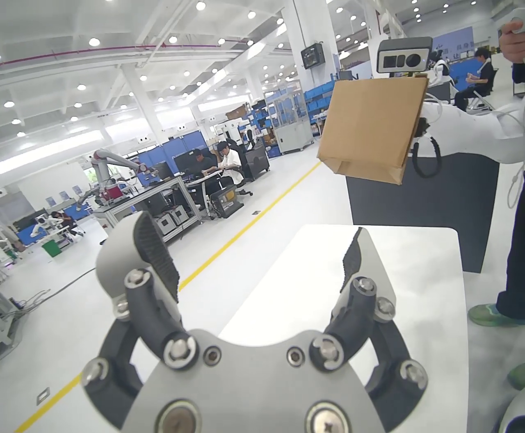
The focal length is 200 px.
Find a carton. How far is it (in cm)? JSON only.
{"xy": [372, 126], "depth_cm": 16.6}
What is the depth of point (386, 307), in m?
0.08
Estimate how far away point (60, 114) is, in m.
5.75
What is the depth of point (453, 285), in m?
0.48
